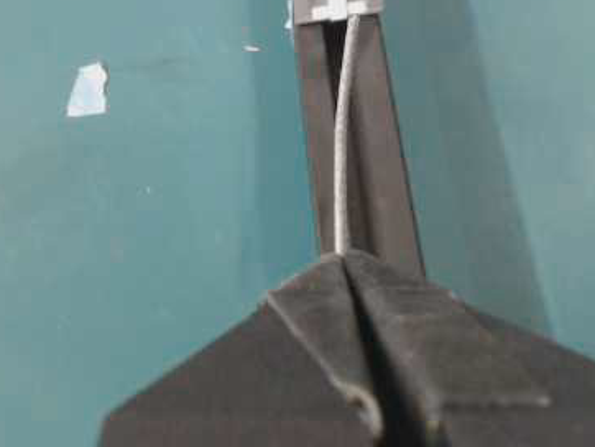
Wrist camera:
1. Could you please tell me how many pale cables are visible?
There is one pale cable.
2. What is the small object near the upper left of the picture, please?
A torn, pale blue-white scrap
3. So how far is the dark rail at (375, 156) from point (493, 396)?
About 5.1 inches.
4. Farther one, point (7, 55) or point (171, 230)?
Point (7, 55) is further away.
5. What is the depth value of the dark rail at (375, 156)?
Approximately 8.6 inches.
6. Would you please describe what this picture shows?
A pale cable runs along a dark grooved bar above a teal surface, with dark gripper-like parts in the foreground and a small torn pale scrap off to the side.
